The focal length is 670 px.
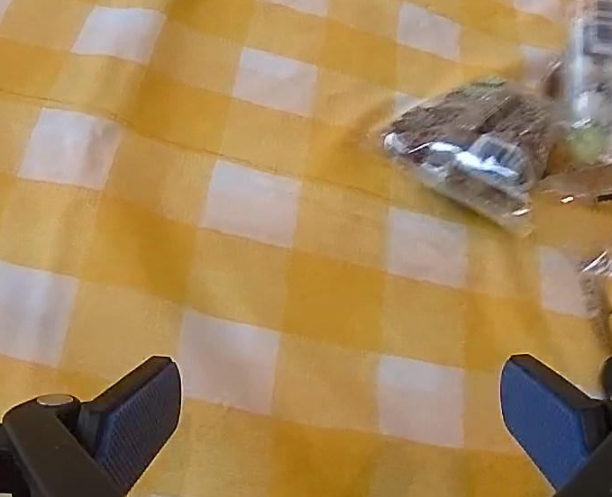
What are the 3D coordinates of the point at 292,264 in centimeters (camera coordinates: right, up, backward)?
(-0.4, -0.5, -21.6)

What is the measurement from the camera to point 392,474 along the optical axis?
0.193m

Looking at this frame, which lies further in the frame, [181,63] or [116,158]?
[181,63]

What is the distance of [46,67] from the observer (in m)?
0.221

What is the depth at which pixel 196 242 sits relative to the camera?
210 millimetres

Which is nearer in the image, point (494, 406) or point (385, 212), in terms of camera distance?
point (494, 406)

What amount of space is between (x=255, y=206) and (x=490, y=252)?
8.8 centimetres

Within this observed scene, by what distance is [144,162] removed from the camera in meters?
0.216

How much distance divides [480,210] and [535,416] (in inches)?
4.61

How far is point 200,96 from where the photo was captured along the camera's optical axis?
235mm

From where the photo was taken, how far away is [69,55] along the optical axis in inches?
8.91

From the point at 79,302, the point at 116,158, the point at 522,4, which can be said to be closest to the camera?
the point at 79,302

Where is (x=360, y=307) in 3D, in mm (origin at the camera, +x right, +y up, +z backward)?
(18, -19, -217)

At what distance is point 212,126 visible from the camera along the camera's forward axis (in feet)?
0.757

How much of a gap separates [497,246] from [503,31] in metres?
0.124

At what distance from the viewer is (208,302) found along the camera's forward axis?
0.662 ft

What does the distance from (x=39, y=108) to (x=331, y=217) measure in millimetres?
107

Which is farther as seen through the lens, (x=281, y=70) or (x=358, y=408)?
(x=281, y=70)

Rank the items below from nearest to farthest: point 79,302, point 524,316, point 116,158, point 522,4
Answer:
point 79,302 < point 116,158 < point 524,316 < point 522,4

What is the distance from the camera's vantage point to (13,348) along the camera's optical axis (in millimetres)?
177

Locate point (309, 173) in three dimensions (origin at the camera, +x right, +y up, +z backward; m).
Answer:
(0.001, 0.026, -0.234)

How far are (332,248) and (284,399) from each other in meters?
0.055

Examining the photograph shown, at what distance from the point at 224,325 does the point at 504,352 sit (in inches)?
3.79
